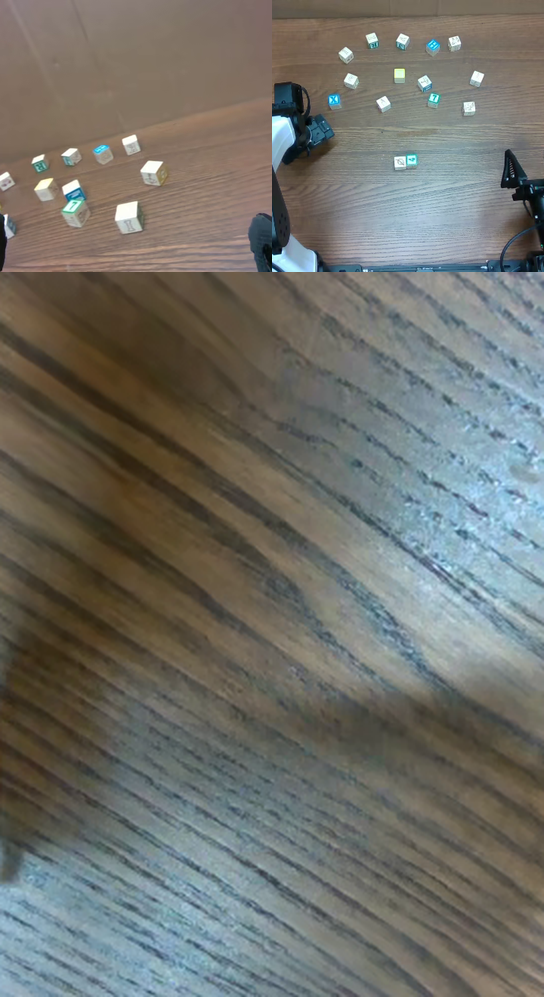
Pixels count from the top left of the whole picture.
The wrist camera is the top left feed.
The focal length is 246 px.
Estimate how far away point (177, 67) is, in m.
0.572
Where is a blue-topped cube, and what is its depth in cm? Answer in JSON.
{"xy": [103, 153], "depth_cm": 52.9}
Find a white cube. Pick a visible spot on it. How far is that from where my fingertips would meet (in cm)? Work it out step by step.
Where the fingertips would meet: at (132, 225), depth ≈ 9.5 cm
White cube: at (129, 216), depth ≈ 32.7 cm
Ahead = object depth − fingertip depth = 32.7 − 9.5 = 23.2 cm
Right of the fingertips ≈ -0.5 cm
Down from the fingertips ≈ 7.4 cm
Total distance = √(ahead² + right² + down²) = √(23.2² + (-0.5)² + 7.4²) = 24.4 cm
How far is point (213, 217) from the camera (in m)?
0.315
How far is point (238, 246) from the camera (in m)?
0.269
